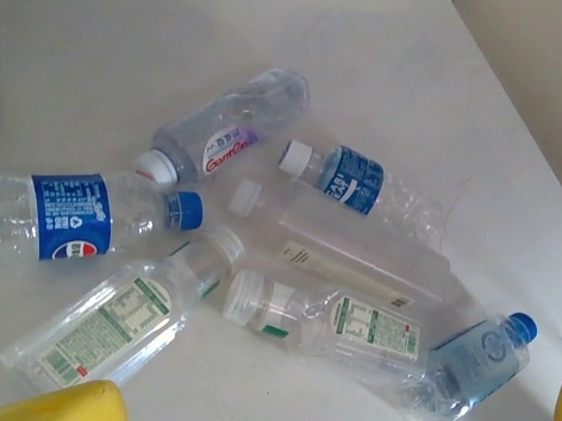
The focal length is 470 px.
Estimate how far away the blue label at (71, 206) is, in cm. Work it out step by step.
Real size ≈ 5.2 cm
Opposite edges: (70, 176), (75, 256)
Size in the image = √((75 - 70)² + (256 - 176)²) = 80 px
Distance from the camera = focal length · real size / size in the image = 470 · 5.2 / 80 = 30.6 cm
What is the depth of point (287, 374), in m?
0.375
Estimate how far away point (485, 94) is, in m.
0.691
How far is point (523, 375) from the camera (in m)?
0.498
